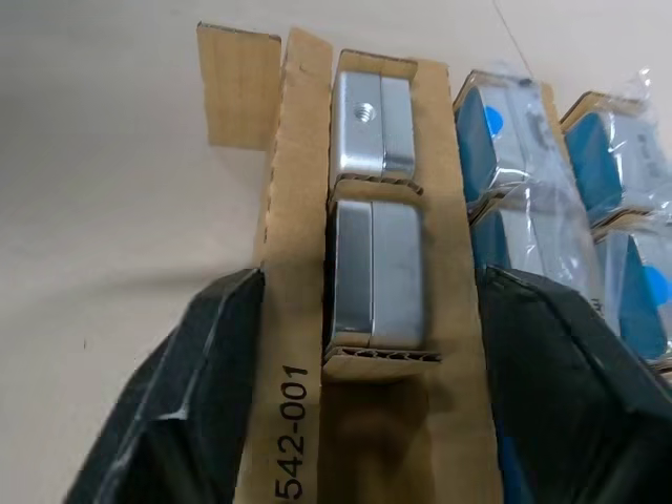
Q: Next, the distance between the spot at pixel column 655, row 334 and the spot at pixel column 298, row 130. [centimeters] Leave out the unit.
A: 11.0
Q: I'd like the distance from the camera to the spot at pixel column 298, row 130. [centimeters] Leave out the unit.
A: 11.9
Q: Which is more close to camera, the spot at pixel column 655, row 334 or the spot at pixel column 247, row 396?
A: spot at pixel column 247, row 396
Q: I wonder if the spot at pixel column 293, row 456 is further away from the camera than the spot at pixel column 588, row 230. True or false?
A: false
Q: In terms of distance to the camera, which is greater: the spot at pixel column 23, row 244 or the spot at pixel column 311, row 230?
A: spot at pixel column 23, row 244
Q: Measure the spot at pixel column 293, row 456 to the spot at pixel column 311, row 230, straight line. [centimeters] Leave out the unit.
A: 5.1
